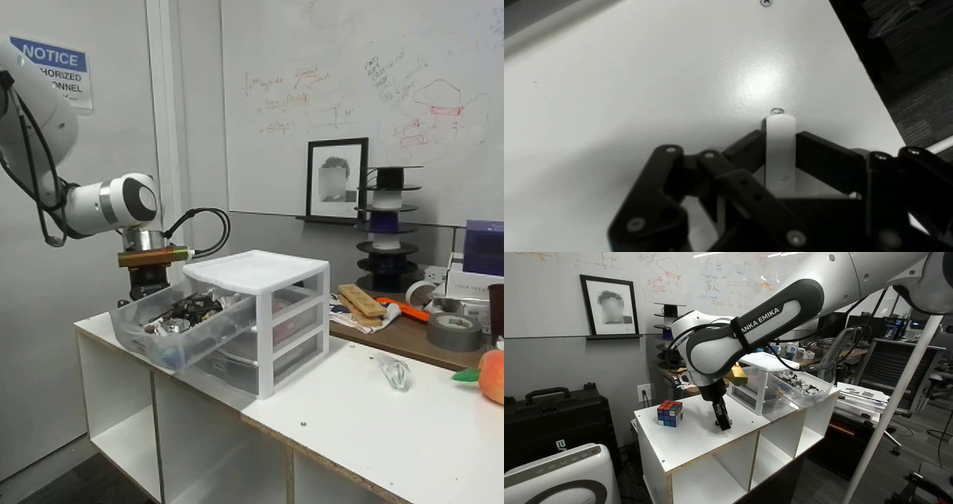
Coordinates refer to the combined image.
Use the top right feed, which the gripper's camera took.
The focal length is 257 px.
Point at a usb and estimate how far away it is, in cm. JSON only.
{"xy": [780, 164], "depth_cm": 16.7}
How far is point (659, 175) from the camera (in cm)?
10.4
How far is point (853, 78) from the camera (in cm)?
17.8
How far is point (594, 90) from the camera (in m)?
0.18
